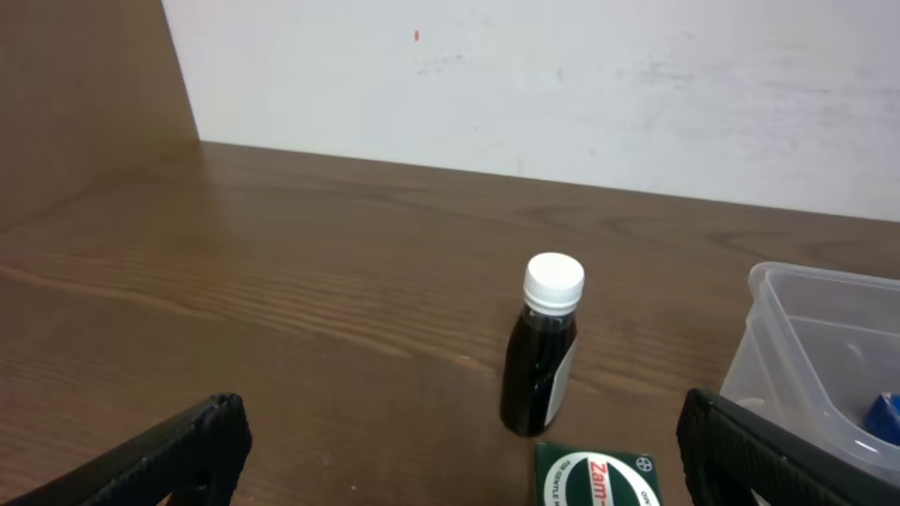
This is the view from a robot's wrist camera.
**Question:** If the photo were rotated a quarter turn clockwise, would the container seen at (813, 331) end up nearer the top or bottom?
**Answer:** Bottom.

**Question:** Nudging the dark bottle seen at (542, 339) sideways with fingers on its left side in the camera's view: toward the gripper or away from the gripper?
**Answer:** Away from the gripper.

